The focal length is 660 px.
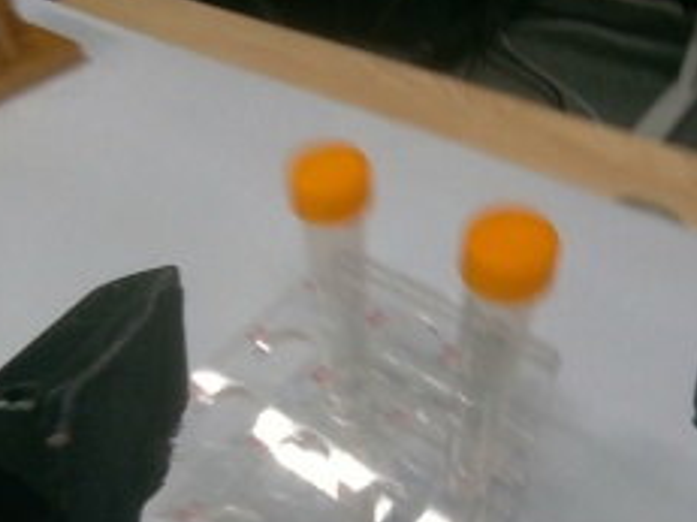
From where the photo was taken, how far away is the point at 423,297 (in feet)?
0.931

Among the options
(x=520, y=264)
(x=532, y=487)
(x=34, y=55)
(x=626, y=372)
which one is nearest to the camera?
(x=520, y=264)

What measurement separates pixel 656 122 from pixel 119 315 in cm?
151.7

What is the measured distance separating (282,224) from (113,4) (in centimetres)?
38.4

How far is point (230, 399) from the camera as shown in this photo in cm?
25.5

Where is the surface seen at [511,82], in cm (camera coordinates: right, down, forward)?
(40.5, -44.1, 161.2)

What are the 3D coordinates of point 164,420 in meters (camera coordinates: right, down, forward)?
(-0.025, 0.021, 0.088)

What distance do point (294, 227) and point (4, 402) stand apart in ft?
0.874

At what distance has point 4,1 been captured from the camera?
43.6cm

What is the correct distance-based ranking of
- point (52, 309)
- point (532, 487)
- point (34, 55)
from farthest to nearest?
point (34, 55) → point (52, 309) → point (532, 487)

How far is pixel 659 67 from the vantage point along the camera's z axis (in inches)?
64.44

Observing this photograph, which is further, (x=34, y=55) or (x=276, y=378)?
(x=34, y=55)

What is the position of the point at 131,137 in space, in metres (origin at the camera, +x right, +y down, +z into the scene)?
(-0.129, -0.074, 0.396)

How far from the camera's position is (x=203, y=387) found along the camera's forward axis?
0.853ft

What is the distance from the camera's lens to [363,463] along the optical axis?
9.01 inches

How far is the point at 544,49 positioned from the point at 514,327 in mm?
1766

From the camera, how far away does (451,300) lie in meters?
0.288

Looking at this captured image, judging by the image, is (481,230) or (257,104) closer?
(481,230)

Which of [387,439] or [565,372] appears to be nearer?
[387,439]

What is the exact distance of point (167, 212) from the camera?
1.126 ft

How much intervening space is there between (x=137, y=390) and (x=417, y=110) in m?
0.384

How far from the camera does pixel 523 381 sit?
0.822 feet

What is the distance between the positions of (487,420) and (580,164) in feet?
0.862
